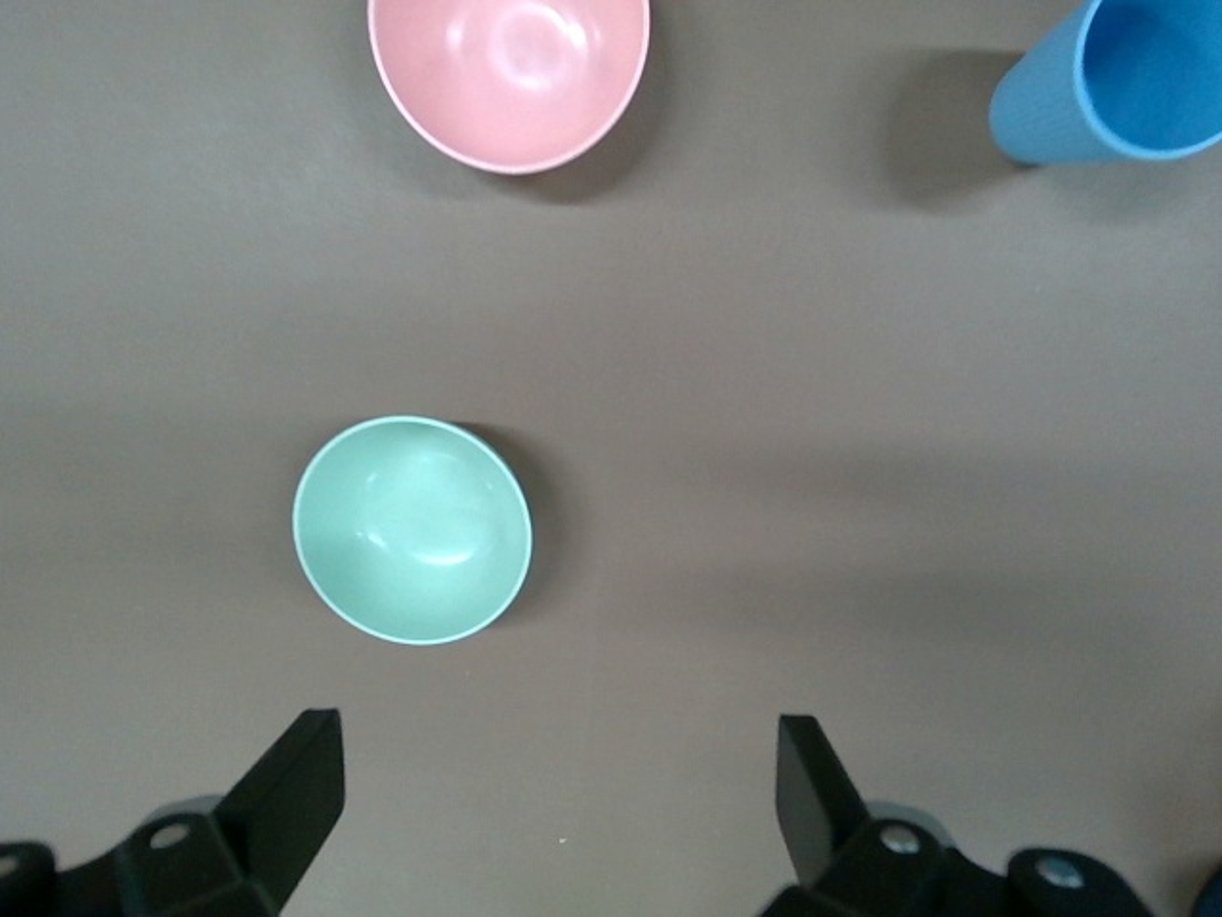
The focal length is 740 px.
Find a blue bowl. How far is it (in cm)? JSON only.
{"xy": [409, 511], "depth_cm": 45.7}
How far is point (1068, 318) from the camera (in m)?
0.43
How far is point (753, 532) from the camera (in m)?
0.46
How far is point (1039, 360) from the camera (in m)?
0.43
